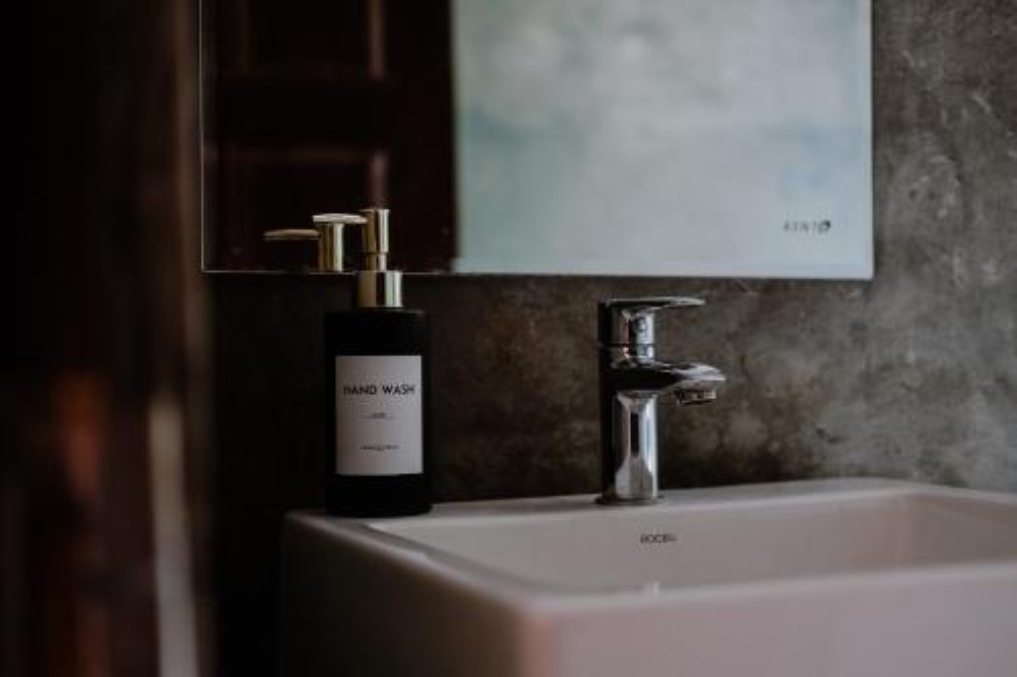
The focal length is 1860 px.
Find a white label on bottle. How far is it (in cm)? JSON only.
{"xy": [379, 415], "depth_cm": 129.4}
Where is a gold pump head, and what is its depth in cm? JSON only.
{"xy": [371, 253], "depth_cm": 131.5}
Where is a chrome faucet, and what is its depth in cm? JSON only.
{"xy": [639, 395], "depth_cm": 139.4}
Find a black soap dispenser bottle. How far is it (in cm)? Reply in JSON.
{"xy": [377, 389], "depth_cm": 129.7}
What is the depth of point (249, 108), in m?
1.400
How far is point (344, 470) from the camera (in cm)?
129.8
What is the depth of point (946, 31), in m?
1.661
